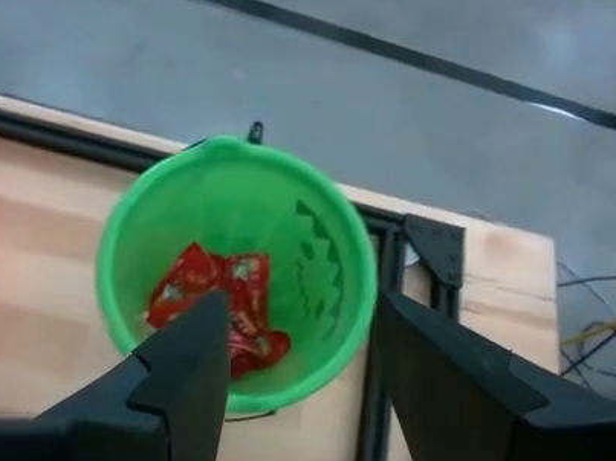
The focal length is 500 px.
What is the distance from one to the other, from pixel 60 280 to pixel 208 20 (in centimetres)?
139.8

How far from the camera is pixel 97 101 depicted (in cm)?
137.6

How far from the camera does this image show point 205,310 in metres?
0.092

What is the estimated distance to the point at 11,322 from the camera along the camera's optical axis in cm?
37.0

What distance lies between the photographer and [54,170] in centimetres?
42.4

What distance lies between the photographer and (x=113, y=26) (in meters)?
1.484

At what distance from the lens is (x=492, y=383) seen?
6.7cm

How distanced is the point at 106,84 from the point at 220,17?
45.0 cm

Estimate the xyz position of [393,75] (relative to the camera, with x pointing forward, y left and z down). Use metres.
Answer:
(1.691, -0.283, -0.519)

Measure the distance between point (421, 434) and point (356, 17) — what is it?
1.843 metres

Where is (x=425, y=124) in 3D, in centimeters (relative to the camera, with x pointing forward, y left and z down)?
(164.8, -37.8, -34.5)

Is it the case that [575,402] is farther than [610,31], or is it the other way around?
[610,31]

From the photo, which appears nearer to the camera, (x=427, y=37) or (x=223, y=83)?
(x=223, y=83)

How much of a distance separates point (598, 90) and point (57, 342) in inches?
82.11

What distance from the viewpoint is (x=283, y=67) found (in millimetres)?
1589

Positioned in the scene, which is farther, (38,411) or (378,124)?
(378,124)

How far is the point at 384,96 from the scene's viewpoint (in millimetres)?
1647

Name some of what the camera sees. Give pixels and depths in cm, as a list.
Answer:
- green pail (236, 274): 40.9 cm
